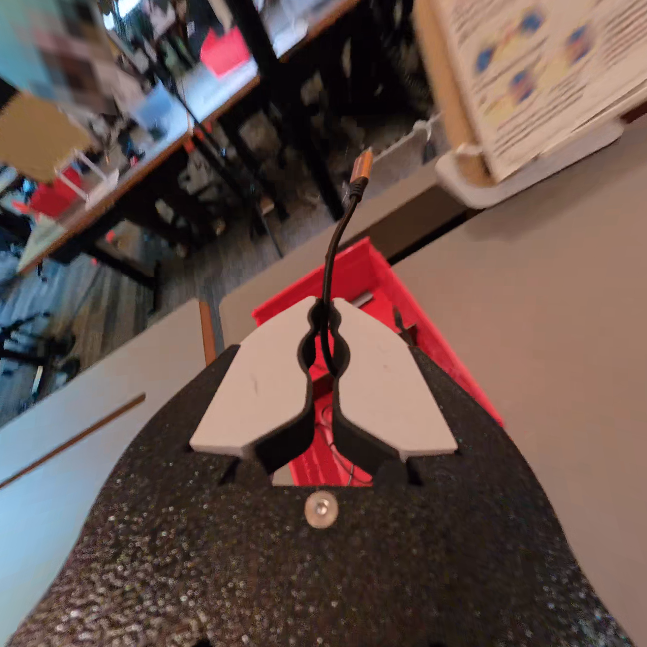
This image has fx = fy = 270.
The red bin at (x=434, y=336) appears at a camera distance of 11.8 inches.
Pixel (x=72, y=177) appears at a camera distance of 57.7 inches.
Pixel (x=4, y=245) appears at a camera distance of 117.2 inches.
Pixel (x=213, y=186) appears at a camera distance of 89.6 inches.
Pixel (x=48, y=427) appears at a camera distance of 24.8 inches.
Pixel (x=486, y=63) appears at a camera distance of 11.4 inches.
